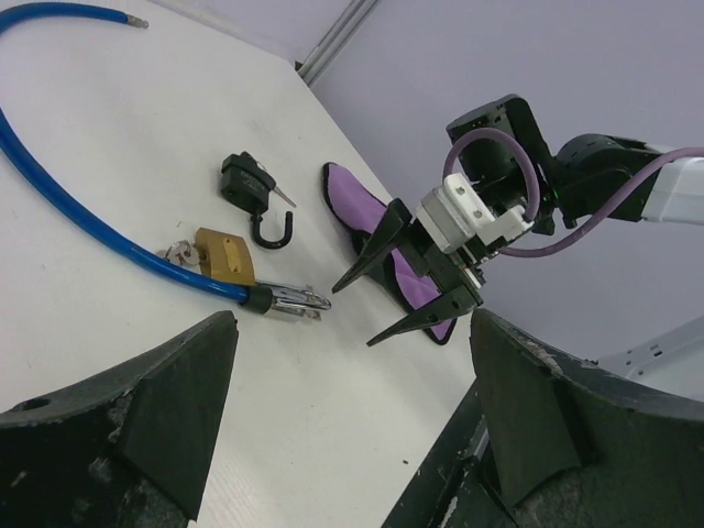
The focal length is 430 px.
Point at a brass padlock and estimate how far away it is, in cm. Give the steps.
Pixel: (226, 259)
Endpoints: (200, 251), (252, 263)
Apparent size = √((252 − 200)² + (263 − 251)²) = 53 px
True size ≈ 4.7 cm
Distance = focal length × true size ÷ apparent size = 430 × 4.7 ÷ 53 = 38.1 cm
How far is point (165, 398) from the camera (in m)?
0.09
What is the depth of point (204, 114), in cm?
52.5
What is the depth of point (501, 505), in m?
0.45
